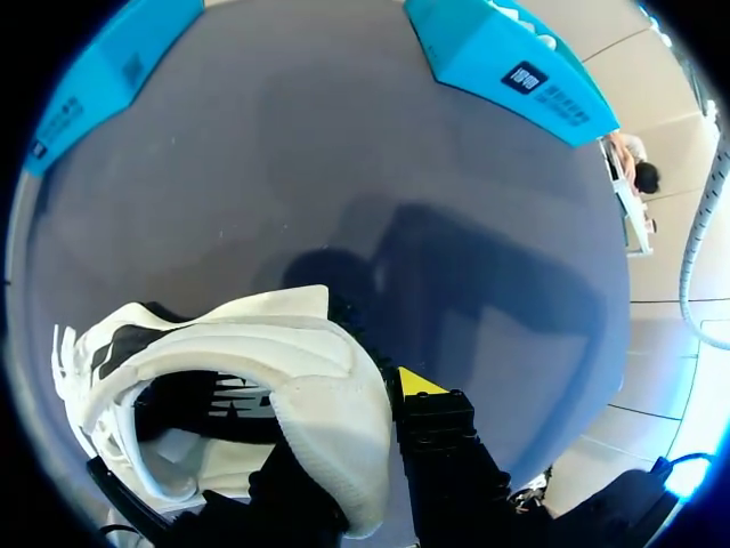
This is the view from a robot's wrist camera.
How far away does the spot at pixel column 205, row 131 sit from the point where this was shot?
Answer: ~14.6cm
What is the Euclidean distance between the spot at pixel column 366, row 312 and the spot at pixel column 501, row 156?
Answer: ~24.7cm
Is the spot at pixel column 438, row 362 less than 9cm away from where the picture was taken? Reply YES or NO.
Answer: NO
